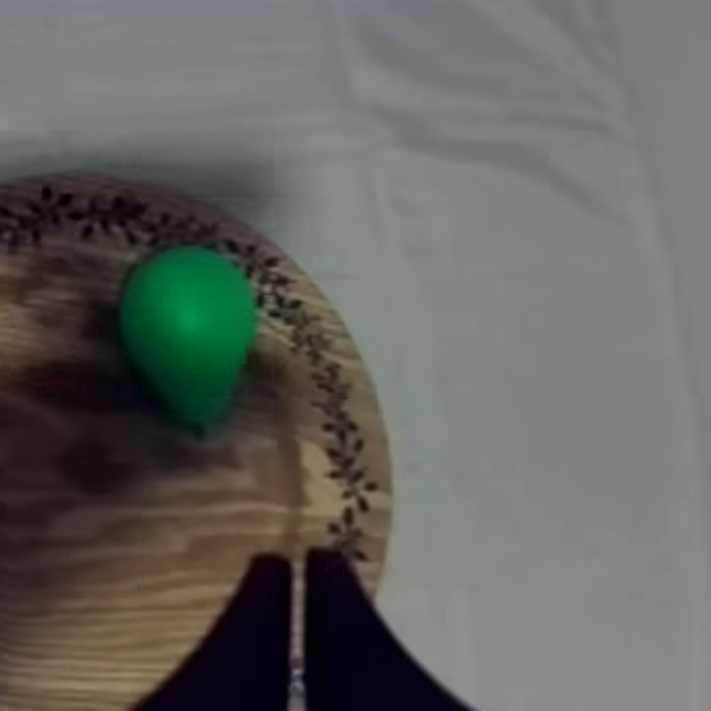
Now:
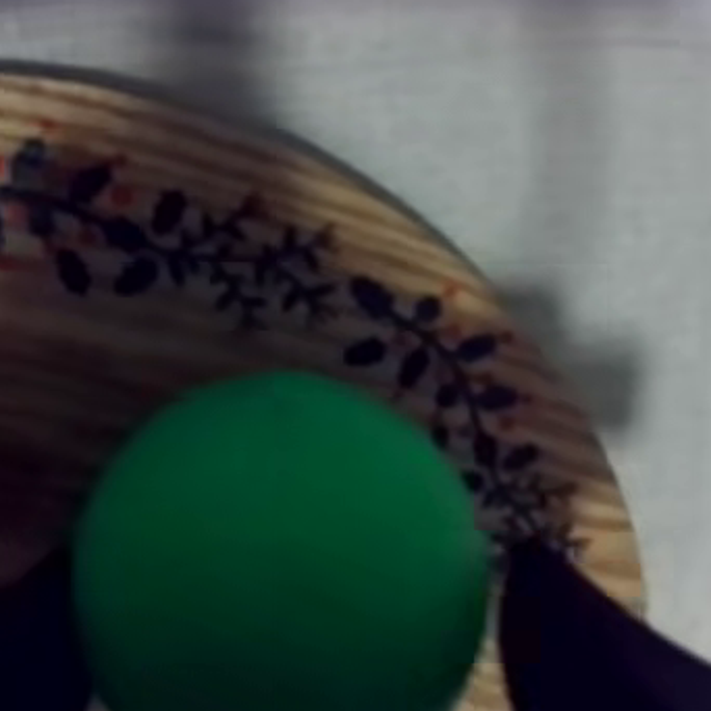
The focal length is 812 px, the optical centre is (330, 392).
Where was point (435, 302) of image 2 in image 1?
[255, 248]
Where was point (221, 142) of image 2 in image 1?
[180, 198]
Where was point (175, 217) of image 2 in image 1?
[167, 222]
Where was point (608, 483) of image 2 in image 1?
[335, 317]
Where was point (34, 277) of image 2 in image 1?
[120, 242]
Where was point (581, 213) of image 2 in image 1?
[308, 221]
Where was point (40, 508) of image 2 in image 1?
[118, 330]
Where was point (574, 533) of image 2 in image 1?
[325, 338]
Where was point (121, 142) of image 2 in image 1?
[149, 199]
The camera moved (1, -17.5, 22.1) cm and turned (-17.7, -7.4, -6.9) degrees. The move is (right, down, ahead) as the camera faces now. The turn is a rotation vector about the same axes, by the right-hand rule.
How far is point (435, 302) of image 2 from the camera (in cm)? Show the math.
Same point in image 1: (255, 248)
Lens distortion: small
Without the rotation = (255, 248) rotated by (17.7, 7.4, 6.9) degrees = (394, -37)
Shift in y = -37 - 302 = -339 px
Pixels from centre = -37 - 392 = -429 px
Depth = (focal length × move down - pixels from centre × move ahead) / shift = (812 × (-17.5) - (-429) × 22.1) / (-339) = (-14210 - (-9480.9)) / (-339) = -4729.1 / (-339) = 14.0 cm
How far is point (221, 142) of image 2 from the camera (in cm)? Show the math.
Same point in image 1: (180, 198)
Lens distortion: too large to triangulate
Depth ≈ 12.2 cm
